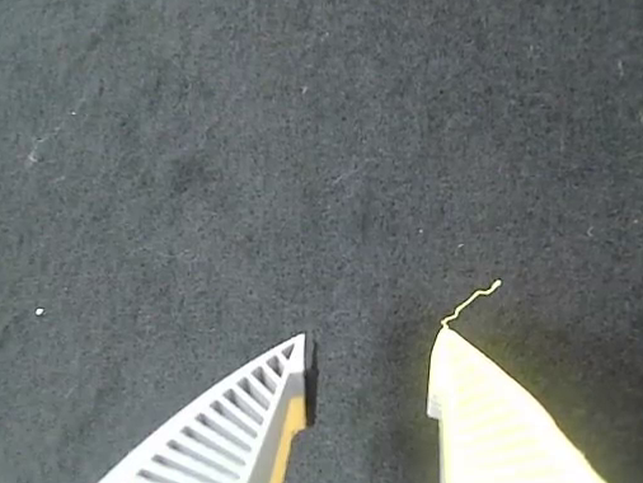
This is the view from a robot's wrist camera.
Could you figure out which of the point at [440, 156] and the point at [73, 136] is farther away?
(A) the point at [73, 136] (B) the point at [440, 156]
A
Could you figure out which of the point at [548, 373] and the point at [253, 455] is farther away?
(A) the point at [253, 455] (B) the point at [548, 373]
B
Could you figure out which of the point at [50, 45] and the point at [623, 24] is farther away?
(A) the point at [50, 45] (B) the point at [623, 24]
A
